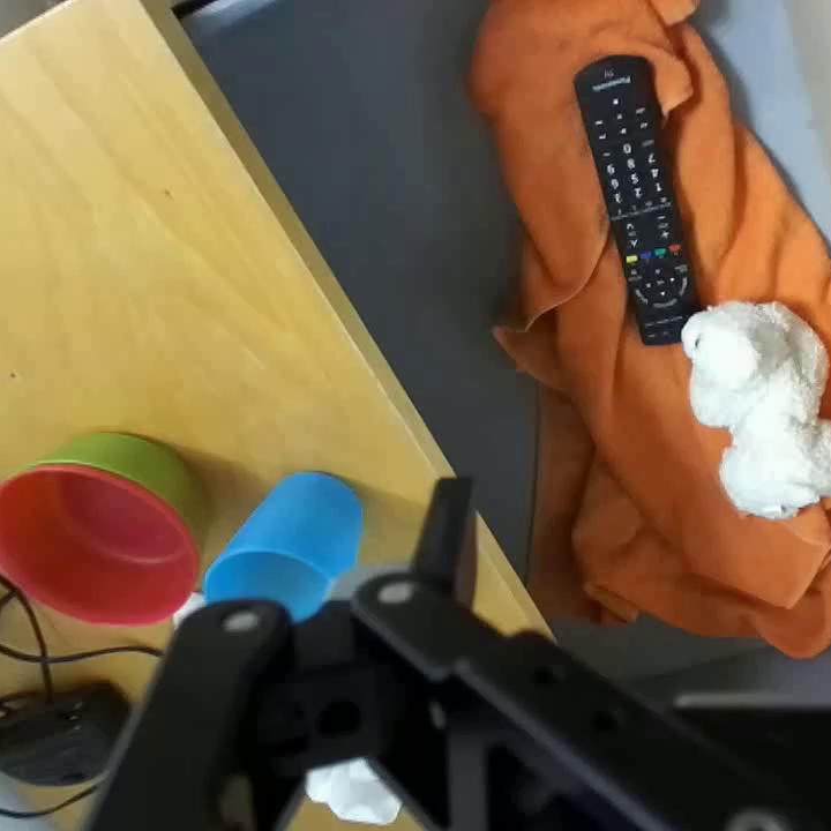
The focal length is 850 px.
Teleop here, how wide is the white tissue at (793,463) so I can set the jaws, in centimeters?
8.8 centimeters.
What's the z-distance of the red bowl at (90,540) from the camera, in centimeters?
53.3 centimeters.
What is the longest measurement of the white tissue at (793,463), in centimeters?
16.0 centimeters.
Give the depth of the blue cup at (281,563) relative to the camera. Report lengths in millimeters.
451 millimeters.
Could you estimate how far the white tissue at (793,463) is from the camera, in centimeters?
61.1 centimeters.
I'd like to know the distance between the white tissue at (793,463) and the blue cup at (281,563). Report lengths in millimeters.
361 millimeters.
